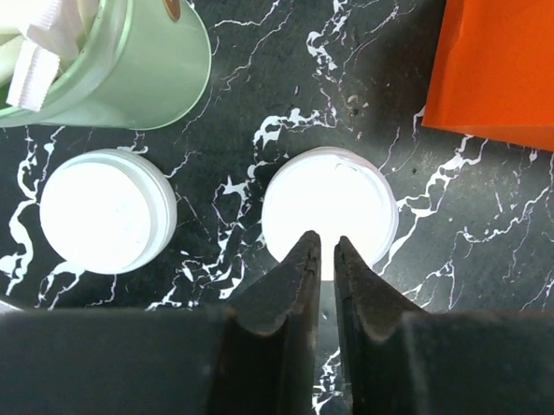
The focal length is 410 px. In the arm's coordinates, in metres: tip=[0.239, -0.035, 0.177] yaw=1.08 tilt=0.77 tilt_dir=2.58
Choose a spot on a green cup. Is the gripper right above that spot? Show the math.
Green cup: at (131, 85)
Spot straight below the gripper: (315, 201)
Error right in the picture ≈ -0.091 m
Error up in the picture ≈ 0.065 m
Picture right, in the arm's axes = (cos(yaw), sin(yaw)) = (cos(1.08), sin(1.08)) = (0.471, 0.882)
Picture up, in the arm's axes = (-sin(yaw), cos(yaw)) = (-0.882, 0.471)
Move = error right · picture right + error up · picture up = -0.091 · (0.471, 0.882) + 0.065 · (-0.882, 0.471) = (-0.100, -0.050) m
Goal = tip + move = (0.239, -0.035) + (-0.100, -0.050) = (0.139, -0.085) m
Distance to move = √((-0.100)² + (-0.050)²) = 0.112 m
Lined up (within 0.02 m)? 0.112 ≥ 0.02, so no
